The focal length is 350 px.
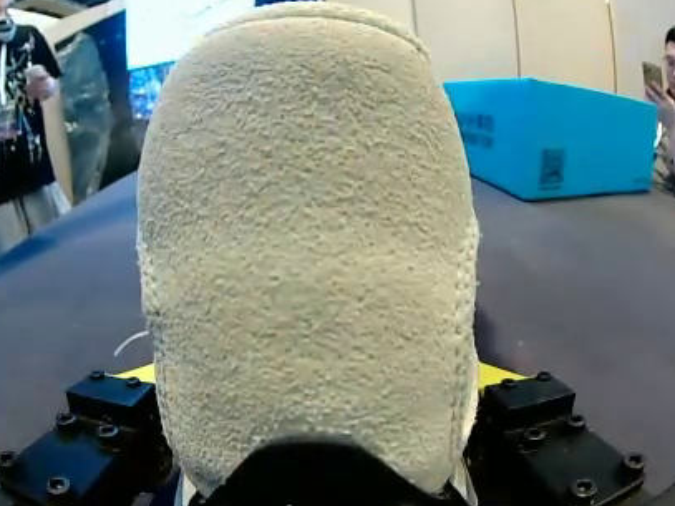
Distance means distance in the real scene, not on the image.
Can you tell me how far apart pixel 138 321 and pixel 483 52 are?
2.528 m

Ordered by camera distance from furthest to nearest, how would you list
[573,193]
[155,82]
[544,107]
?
1. [155,82]
2. [573,193]
3. [544,107]

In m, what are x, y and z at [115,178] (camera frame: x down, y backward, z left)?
(-0.472, -1.922, 1.457)

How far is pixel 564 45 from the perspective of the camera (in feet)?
5.937

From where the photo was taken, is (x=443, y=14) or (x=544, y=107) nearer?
(x=544, y=107)

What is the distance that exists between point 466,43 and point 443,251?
2.480 meters

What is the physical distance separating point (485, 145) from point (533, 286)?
0.936ft

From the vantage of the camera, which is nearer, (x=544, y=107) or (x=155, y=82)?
(x=544, y=107)

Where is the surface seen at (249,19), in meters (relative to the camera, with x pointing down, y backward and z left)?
(-0.048, -0.059, 0.018)

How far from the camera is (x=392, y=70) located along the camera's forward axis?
6.0 cm

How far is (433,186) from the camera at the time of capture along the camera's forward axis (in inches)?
2.45

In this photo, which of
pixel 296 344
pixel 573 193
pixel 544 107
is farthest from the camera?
pixel 573 193

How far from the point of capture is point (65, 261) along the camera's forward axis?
0.267m

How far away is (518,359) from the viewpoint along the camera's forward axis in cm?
14.6

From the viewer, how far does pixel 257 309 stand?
56 millimetres

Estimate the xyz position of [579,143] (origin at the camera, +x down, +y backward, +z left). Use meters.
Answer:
(-0.128, -0.338, -0.299)

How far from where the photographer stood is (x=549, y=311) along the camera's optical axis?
175mm

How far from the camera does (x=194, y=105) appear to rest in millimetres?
58

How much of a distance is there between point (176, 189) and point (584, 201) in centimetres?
44.8

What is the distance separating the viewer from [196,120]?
58 millimetres

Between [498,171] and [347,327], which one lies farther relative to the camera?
[498,171]

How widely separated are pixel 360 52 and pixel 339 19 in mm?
10
